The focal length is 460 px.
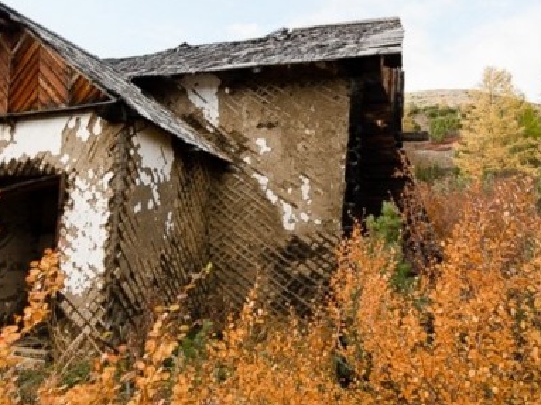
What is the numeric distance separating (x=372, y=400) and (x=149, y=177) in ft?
15.7

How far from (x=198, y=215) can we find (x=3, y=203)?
11.6 feet

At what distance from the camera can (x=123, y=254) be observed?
22.2 ft

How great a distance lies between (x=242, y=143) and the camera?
8.78 m

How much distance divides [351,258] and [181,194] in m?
3.07

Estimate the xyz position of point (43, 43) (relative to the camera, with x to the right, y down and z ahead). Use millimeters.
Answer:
(-3587, -2566, 7335)

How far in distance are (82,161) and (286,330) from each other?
3994 mm

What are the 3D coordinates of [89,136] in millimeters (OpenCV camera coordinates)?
(-2706, -1037, 7061)

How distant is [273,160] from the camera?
8577 millimetres

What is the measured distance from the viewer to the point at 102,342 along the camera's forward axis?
660 centimetres

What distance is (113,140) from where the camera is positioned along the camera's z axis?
6.85 metres

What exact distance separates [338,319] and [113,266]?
3.19m

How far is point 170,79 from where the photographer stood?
9.40 meters

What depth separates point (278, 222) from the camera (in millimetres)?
8479

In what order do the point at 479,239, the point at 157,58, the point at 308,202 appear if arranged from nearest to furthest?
the point at 479,239, the point at 308,202, the point at 157,58

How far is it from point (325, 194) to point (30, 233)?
578 cm

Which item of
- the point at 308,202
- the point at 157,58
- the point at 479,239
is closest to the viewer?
the point at 479,239

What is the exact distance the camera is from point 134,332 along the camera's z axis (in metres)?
6.89

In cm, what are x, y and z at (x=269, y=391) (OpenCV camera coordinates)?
(1, 143, 366)

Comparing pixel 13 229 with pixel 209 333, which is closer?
pixel 209 333

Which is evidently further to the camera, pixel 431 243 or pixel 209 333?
pixel 431 243

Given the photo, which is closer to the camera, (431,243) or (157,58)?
(431,243)

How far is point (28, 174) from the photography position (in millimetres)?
7570
